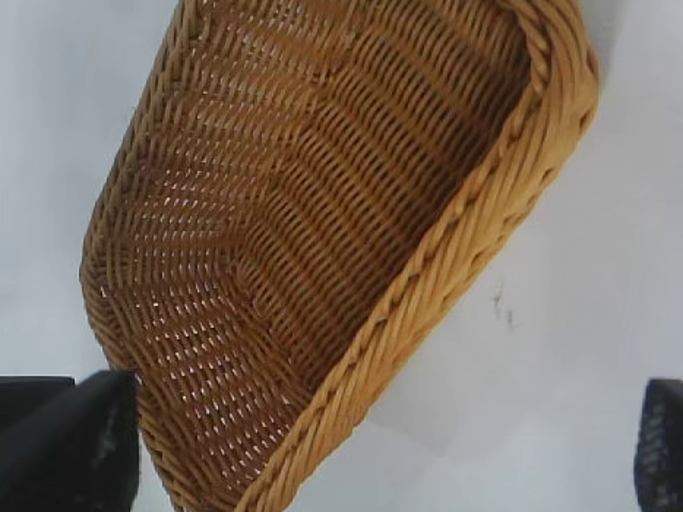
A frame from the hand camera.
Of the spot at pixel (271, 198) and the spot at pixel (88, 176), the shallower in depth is the spot at pixel (271, 198).
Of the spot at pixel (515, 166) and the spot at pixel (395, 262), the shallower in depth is the spot at pixel (515, 166).
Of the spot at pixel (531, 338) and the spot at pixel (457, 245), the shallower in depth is the spot at pixel (457, 245).
